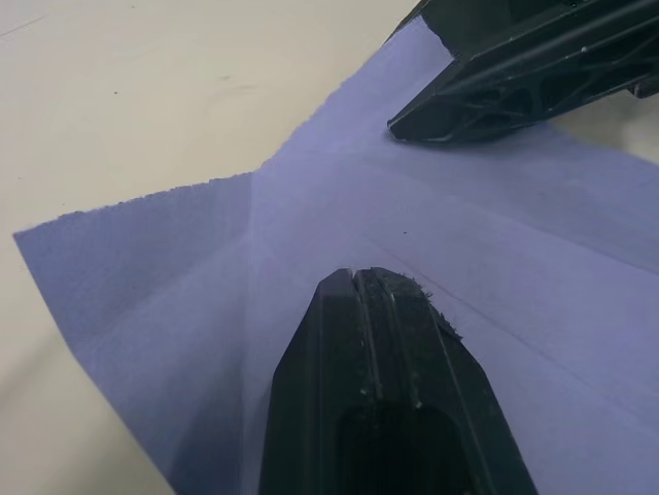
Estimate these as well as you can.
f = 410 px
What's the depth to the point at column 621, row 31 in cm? 9.0cm
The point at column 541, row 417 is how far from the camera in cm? 7.6cm
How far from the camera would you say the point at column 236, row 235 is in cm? 10.5cm
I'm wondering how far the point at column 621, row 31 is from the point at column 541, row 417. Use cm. 8.6cm
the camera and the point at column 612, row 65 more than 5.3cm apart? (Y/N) Y
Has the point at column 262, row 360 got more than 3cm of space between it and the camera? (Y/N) Y
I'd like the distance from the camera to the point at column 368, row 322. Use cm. 6.5cm
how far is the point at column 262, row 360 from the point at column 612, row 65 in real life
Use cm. 10.6cm
